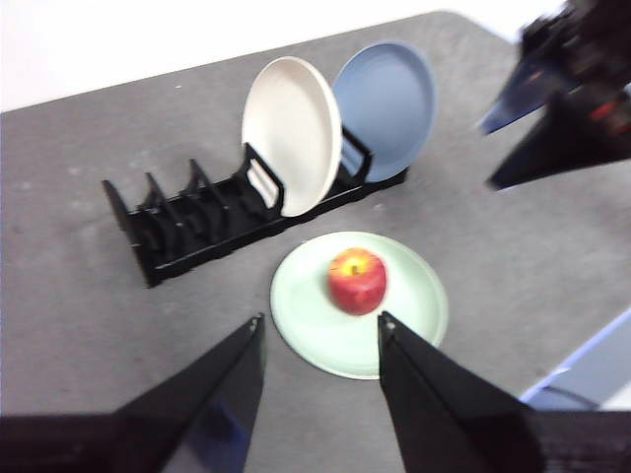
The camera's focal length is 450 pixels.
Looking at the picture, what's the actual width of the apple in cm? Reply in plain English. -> Measured across, the apple comes to 6.5 cm.
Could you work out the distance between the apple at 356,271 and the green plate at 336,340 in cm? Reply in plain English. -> The green plate at 336,340 lies at a distance from the apple at 356,271 of about 8.2 cm.
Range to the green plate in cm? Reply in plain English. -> Looking through the camera, the green plate is about 50.4 cm away.
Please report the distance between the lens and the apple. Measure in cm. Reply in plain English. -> The distance from the camera to the apple is 49.4 cm.
